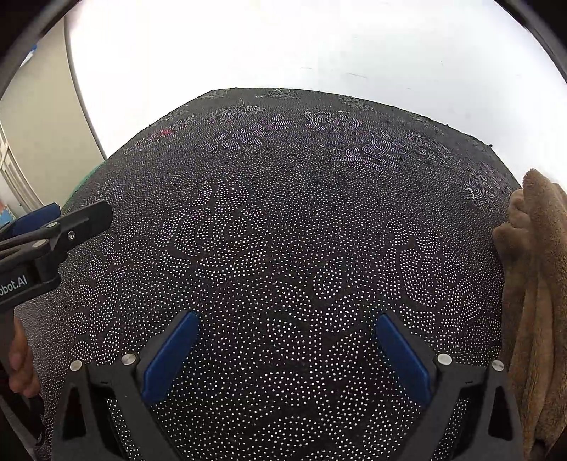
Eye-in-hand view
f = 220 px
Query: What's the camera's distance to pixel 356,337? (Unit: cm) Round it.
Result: 10 centimetres
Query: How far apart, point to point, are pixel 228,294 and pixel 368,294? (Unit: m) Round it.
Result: 0.08 metres
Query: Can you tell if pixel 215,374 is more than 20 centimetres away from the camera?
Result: no
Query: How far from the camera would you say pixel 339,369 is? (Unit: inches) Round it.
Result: 4 inches
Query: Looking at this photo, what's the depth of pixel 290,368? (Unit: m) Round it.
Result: 0.09 metres
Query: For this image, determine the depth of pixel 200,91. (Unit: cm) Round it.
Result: 50 centimetres
